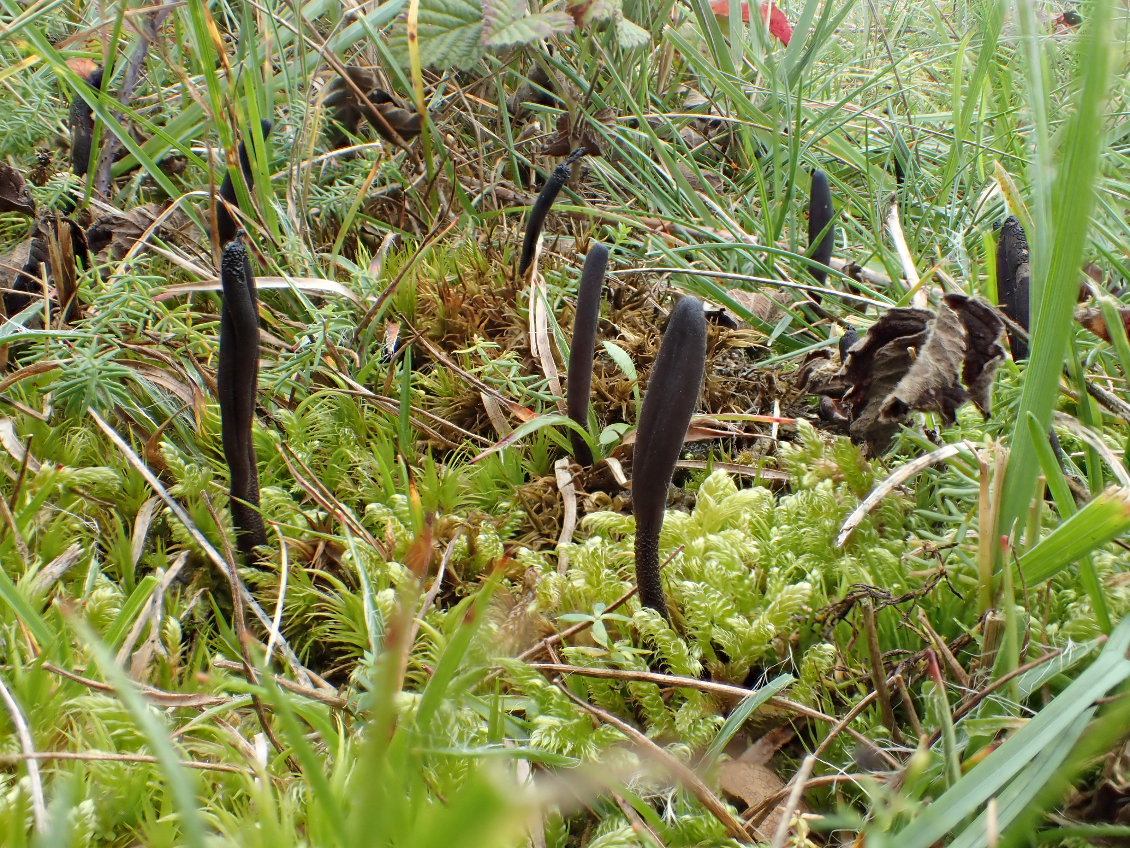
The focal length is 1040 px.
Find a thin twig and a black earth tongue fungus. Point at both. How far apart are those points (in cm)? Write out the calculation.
Thin twig: at (710, 687), depth ~ 15.9 cm
Black earth tongue fungus: at (241, 393), depth ~ 18.3 cm
Difference in the image plane ~ 9.2 cm
Depth difference = 18.3 - 15.9 = 2.4 cm
Straight-line distance = sqrt(difference in the image plane**2 + depth difference**2) = sqrt(9.2**2 + 2.4**2) = 9.5 cm
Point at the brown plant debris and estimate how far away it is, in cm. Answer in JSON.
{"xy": [913, 366], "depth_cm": 16.9}
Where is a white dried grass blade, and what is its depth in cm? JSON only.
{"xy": [891, 486], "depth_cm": 17.9}
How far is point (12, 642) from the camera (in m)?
0.16
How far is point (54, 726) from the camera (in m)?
0.15
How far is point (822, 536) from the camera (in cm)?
19.7
